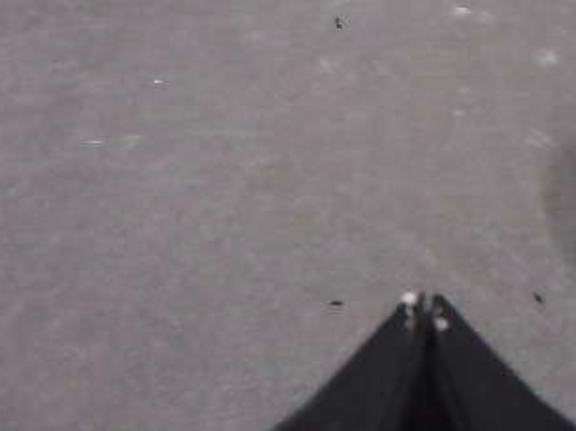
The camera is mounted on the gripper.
**Question:** quick q: the surface at <336, 292> farther from cam than the surface at <270, 63>?
1: No
2: Yes
**Answer:** 1: No

**Question:** Distance of the surface at <80, 59> from camera < 90 centimetres?
1: No
2: Yes
**Answer:** 2: Yes

**Question:** Which would the camera see as farther away: the surface at <334, 34> or the surface at <575, 394>?
1: the surface at <575, 394>
2: the surface at <334, 34>
**Answer:** 2: the surface at <334, 34>

**Question:** Tell me the distance from the camera to the surface at <426, 136>.
1: 18.3 centimetres
2: 39.5 centimetres
**Answer:** 2: 39.5 centimetres

**Question:** Is the surface at <300, 317> out past 20 centimetres from the camera?
1: Yes
2: No
**Answer:** 1: Yes

**Question:** Please give distance of the surface at <426, 136> from the surface at <300, 317>.
1: 9.1 centimetres
2: 18.5 centimetres
3: 13.0 centimetres
4: 6.4 centimetres
**Answer:** 3: 13.0 centimetres

**Question:** Please give distance of the surface at <270, 63> from the surface at <80, 59>.
1: 10.6 centimetres
2: 15.0 centimetres
**Answer:** 1: 10.6 centimetres

